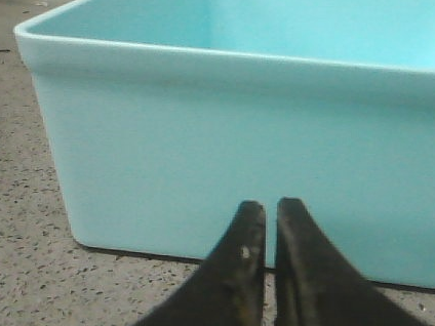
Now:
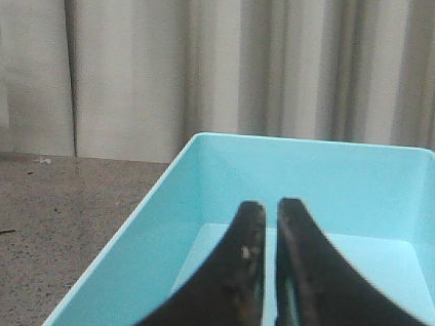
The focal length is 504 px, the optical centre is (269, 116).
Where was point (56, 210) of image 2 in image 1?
hidden
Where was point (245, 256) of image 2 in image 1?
on the gripper
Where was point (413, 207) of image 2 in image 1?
out of view
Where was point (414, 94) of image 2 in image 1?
out of view
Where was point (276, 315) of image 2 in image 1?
moved
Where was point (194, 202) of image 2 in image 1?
[201, 22]
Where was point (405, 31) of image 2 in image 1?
out of view
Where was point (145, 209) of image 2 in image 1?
out of view
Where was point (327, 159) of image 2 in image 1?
out of view
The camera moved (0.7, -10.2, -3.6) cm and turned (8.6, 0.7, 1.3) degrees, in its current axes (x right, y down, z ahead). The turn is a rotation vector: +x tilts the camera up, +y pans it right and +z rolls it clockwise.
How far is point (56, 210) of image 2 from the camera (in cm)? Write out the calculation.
In image 1: hidden, so can't triangulate
Depth by eye ≈ 57.5 cm
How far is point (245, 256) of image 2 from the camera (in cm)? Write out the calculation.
In image 1: it moves with the camera, so can't triangulate
Depth by eye ≈ 8.4 cm
